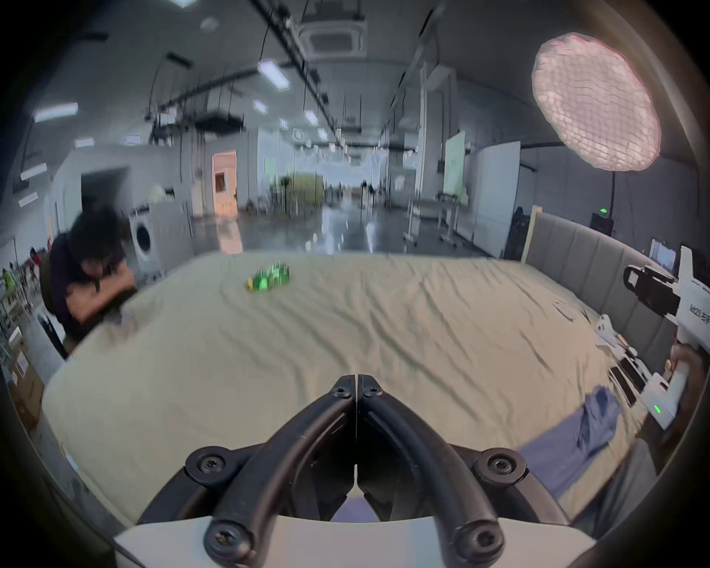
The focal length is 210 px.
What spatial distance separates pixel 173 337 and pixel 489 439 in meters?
0.69

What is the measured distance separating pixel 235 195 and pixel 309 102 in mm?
3954

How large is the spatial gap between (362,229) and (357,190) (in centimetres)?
318.1

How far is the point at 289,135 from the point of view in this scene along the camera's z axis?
5.96 metres

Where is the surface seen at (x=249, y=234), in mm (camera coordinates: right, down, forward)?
(-2082, -995, 3731)

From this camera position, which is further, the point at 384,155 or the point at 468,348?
the point at 384,155

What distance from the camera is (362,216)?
5478 mm

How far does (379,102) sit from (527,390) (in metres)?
8.40

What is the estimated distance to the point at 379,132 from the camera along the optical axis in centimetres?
608.2

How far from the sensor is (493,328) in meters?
0.49

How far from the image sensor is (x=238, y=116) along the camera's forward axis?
4648mm

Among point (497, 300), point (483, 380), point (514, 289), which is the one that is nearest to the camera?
point (483, 380)

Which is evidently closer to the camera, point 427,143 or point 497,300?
point 497,300

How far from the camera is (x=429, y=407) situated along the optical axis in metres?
0.30

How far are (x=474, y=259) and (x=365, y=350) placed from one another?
0.95 m

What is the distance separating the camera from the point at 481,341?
17.76 inches

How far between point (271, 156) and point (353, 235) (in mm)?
5101

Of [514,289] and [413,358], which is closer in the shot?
[413,358]

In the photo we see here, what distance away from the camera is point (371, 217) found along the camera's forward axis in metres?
5.30

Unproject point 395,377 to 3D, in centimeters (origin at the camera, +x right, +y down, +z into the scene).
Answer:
(7.3, 17.1, 35.9)

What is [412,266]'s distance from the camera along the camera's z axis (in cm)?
90.1

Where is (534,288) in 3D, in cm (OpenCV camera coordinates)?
(81.8, 1.9, 73.7)

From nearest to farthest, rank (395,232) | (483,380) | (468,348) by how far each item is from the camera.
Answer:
(483,380) → (468,348) → (395,232)
